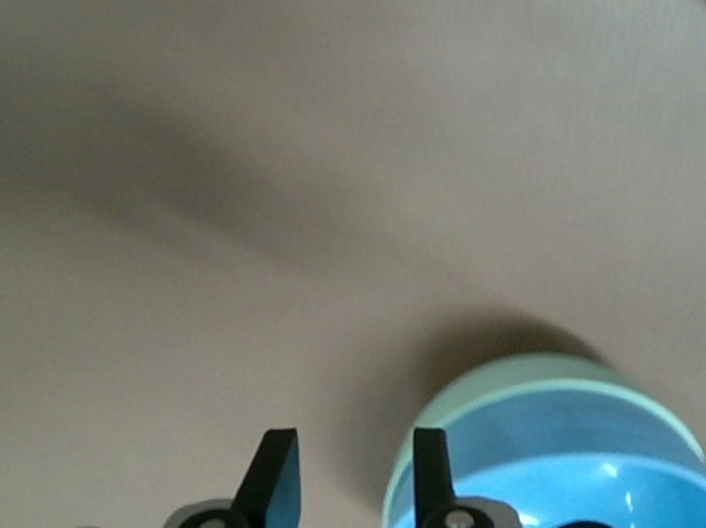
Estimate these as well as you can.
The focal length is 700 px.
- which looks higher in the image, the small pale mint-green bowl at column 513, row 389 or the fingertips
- In the image, the small pale mint-green bowl at column 513, row 389 appears higher than the fingertips.
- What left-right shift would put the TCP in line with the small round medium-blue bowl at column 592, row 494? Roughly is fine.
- I'd say 4 inches right.
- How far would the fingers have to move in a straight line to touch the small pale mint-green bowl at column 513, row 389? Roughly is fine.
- roughly 4 inches
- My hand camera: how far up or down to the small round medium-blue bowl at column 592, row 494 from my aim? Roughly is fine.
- Just 3 inches down.
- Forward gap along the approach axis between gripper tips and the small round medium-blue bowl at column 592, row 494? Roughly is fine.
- 5 inches.
